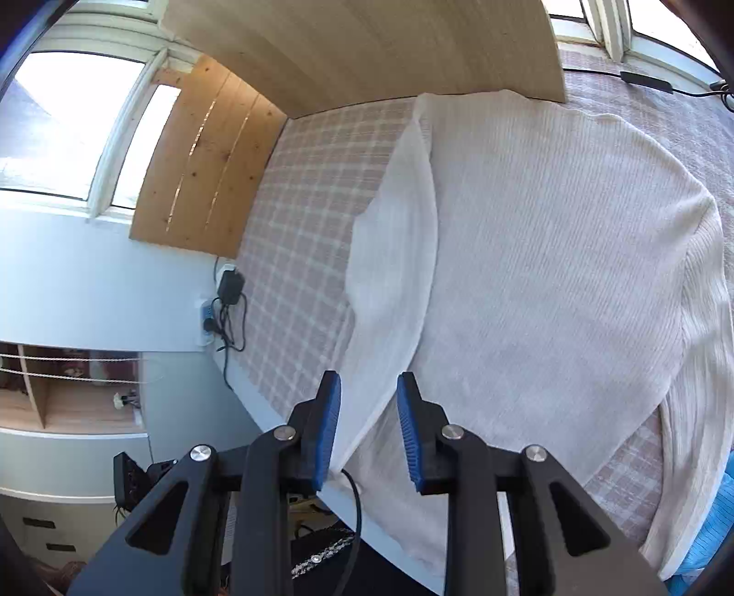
Which has the lower depth value, the point at 461,370 or the point at 539,412?
Answer:
The point at 539,412.
Check whether the distance from the camera to the point at 537,231 exceeds 30cm. Return a boolean.
Answer:
False
Which object, the point at 463,333 or the point at 287,469, has more distance to the camera?
Answer:
The point at 463,333.
What's the depth to the point at 583,372?
Answer:
19.6cm.
I want to know how far the point at 494,293 is from the camera.
Answer:
26.3cm.
Work out how far the point at 494,293 is from the point at 539,412.
Answer:
12.6cm.
How far is the point at 461,370 away from the point at 583,372?
Answer:
12.5cm.
how far apart the point at 537,231 and the point at 287,469
Answer:
27.9cm.
